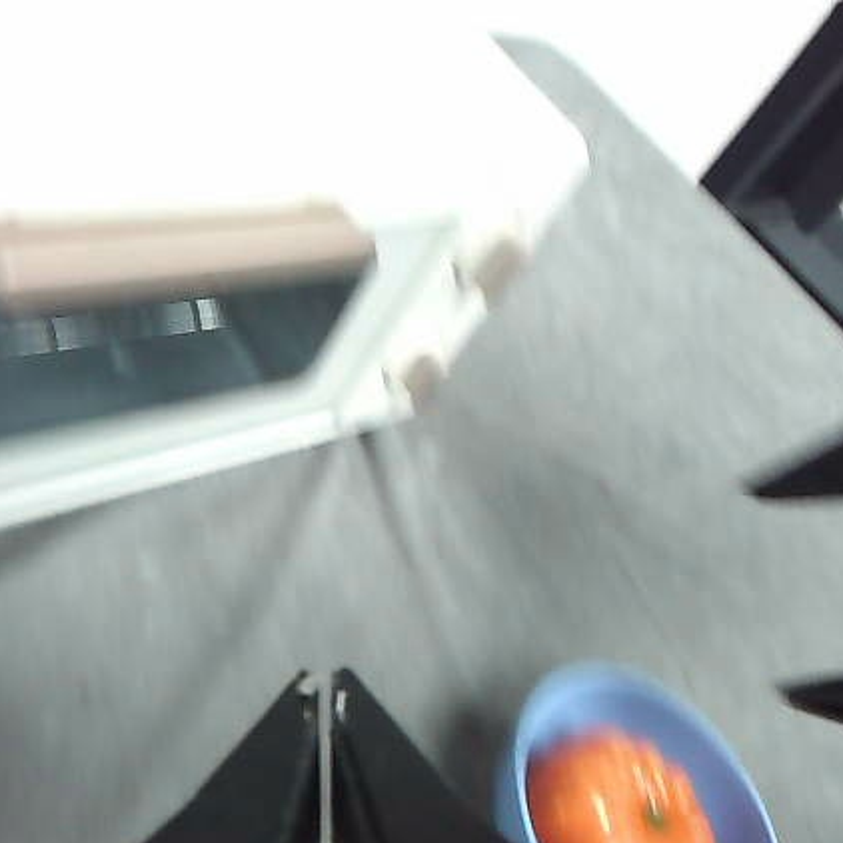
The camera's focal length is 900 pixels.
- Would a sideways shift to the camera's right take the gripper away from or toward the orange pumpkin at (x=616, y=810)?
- Toward.
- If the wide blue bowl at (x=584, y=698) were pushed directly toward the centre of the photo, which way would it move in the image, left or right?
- Left.
